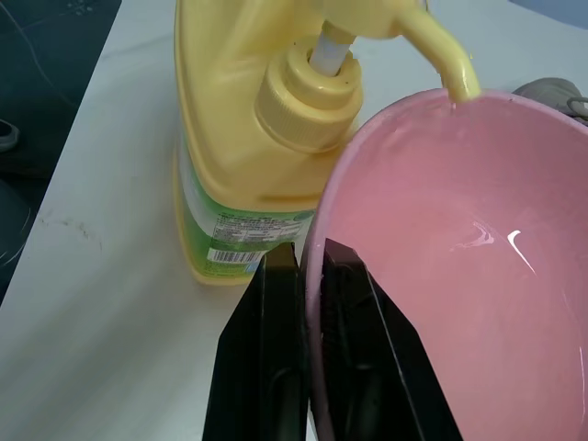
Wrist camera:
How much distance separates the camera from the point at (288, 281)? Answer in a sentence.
The camera is 7.2 cm from the point at (288, 281).
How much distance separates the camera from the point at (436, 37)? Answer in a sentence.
The camera is 7.0 cm from the point at (436, 37).
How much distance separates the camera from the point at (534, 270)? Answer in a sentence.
The camera is 14.1 cm from the point at (534, 270).
